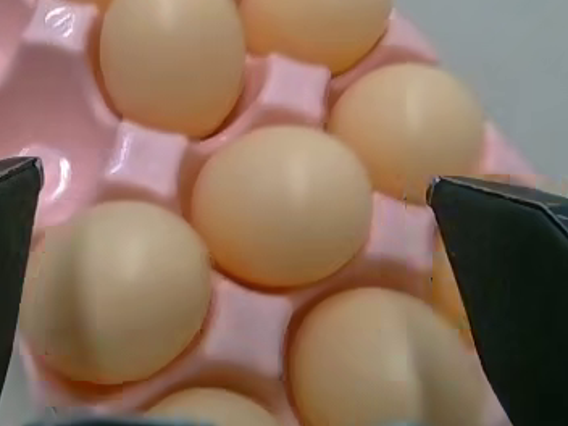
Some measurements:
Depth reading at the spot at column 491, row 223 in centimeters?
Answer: 9.1 centimeters.
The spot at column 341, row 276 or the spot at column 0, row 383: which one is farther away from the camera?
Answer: The spot at column 341, row 276.
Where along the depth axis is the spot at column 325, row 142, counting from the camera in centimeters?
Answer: 15.2 centimeters.
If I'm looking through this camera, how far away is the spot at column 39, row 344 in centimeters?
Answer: 13.4 centimeters.
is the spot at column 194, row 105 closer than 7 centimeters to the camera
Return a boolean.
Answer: False
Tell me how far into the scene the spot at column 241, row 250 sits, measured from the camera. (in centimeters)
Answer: 14.8 centimeters.
